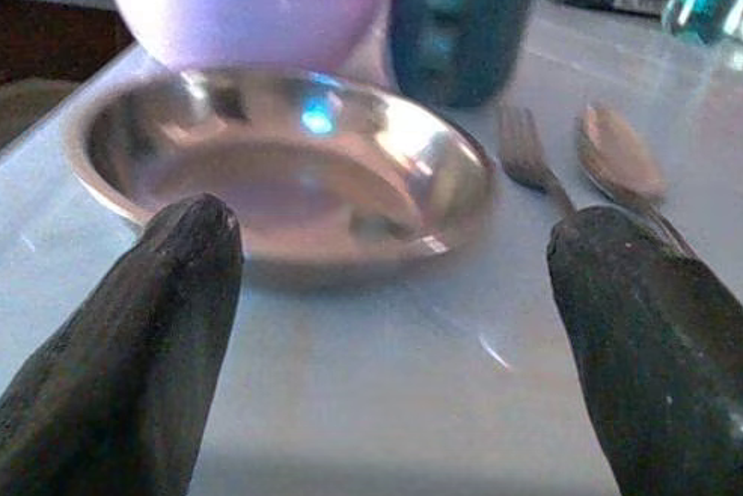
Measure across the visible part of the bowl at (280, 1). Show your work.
Real span ≈ 12.5 cm
Opposite edges: (115, 1), (388, 1)
Span in pixels = 388 - 115 = 273 px
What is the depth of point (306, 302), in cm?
17.7
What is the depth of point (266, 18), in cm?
25.3
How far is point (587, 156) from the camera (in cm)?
29.2
